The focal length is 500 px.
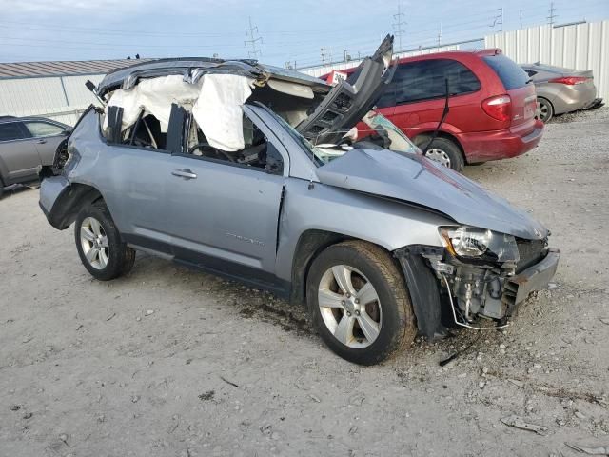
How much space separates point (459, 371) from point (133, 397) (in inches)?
78.2

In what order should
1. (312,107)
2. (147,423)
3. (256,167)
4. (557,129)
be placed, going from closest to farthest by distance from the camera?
(147,423), (256,167), (312,107), (557,129)

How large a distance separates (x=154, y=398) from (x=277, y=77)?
2.50 meters

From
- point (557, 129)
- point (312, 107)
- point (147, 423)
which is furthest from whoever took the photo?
point (557, 129)

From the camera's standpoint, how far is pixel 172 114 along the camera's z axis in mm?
4098

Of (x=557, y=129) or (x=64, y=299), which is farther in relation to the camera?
(x=557, y=129)

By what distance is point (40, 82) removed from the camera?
25.8 meters

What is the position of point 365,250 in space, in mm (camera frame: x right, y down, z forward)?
(367, 134, 2965)

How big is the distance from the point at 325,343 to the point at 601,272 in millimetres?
2489

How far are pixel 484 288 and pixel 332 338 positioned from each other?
3.31ft

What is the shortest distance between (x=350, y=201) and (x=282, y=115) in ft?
5.04

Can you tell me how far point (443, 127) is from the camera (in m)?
6.94

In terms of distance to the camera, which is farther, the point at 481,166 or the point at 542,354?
the point at 481,166

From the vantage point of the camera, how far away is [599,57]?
46.9ft

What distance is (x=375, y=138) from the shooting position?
4367mm

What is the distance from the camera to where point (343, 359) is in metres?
3.23

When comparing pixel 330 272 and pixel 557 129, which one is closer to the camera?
pixel 330 272

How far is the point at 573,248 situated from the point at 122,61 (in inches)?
1505

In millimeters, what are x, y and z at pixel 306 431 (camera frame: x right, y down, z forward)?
(13, 1068, 2609)

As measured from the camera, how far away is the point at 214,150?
3896 millimetres

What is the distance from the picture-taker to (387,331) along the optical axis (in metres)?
2.91

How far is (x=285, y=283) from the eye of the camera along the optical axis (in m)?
3.43

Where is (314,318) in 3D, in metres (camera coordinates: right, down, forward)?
(0.07, 0.60, 3.31)
